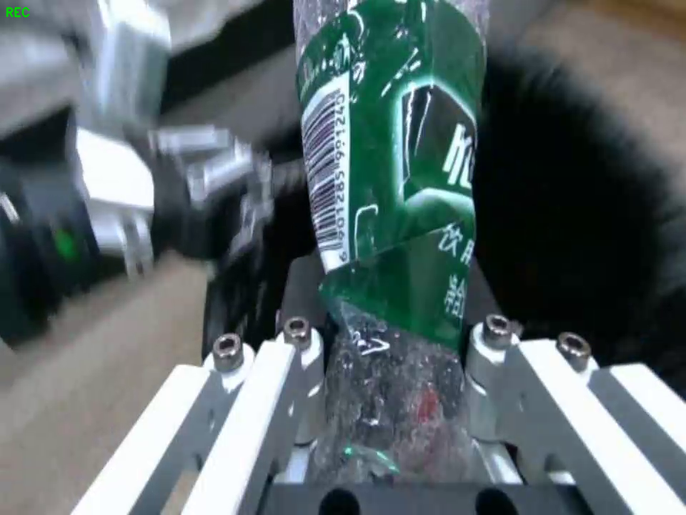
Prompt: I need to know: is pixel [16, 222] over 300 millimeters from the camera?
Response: Nope

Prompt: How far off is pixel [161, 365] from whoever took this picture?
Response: 562 millimeters

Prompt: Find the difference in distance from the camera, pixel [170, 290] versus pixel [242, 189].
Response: 412 millimeters

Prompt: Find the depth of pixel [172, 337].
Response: 584 millimeters

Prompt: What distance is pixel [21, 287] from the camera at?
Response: 156 millimeters

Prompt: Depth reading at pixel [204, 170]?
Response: 203 millimeters

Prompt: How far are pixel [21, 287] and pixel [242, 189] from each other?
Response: 112 millimeters

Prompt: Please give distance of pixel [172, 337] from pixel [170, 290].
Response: 79 millimeters

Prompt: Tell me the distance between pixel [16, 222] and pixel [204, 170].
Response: 85 millimeters

